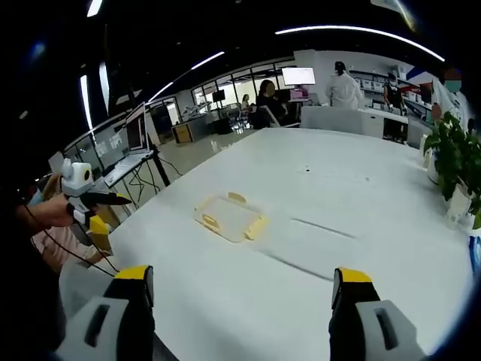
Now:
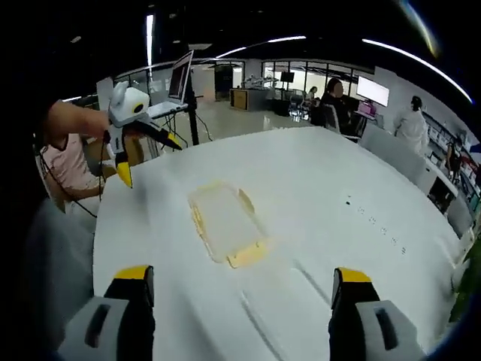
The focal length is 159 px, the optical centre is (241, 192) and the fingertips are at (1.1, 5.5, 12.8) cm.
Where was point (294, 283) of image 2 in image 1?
[298, 229]
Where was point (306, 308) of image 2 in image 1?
[316, 239]
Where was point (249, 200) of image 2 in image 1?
[239, 196]
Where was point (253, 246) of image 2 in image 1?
[258, 219]
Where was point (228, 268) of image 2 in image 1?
[247, 242]
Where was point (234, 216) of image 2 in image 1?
[233, 211]
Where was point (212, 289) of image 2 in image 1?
[245, 260]
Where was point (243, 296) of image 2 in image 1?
[268, 253]
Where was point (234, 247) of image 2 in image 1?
[245, 226]
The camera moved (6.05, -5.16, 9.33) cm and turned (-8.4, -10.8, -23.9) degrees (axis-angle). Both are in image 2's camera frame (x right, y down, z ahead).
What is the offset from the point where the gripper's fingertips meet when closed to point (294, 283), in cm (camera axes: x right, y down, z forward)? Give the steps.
Match in image 1: (298, 229)
Lens distortion: too large to triangulate
Estimated depth: about 20.3 cm
Right of the camera: about 8.2 cm
Down from the camera: about 13.9 cm
From the fingertips = (right, down, depth) - fingertips = (8.2, 13.9, 20.3) - (1.1, 5.5, 12.8) = (7.1, 8.4, 7.5) cm
Between the fingers? no
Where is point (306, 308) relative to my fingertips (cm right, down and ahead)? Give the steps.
Match in image 1: (316, 239)
Lens distortion: too large to triangulate
Estimated depth: about 16.8 cm
Right of the camera: about 9.3 cm
Down from the camera: about 16.8 cm
From the fingertips = (right, down, depth) - fingertips = (9.3, 16.8, 16.8) - (1.1, 5.5, 12.8) = (8.2, 11.3, 4.0) cm
Between the fingers? no
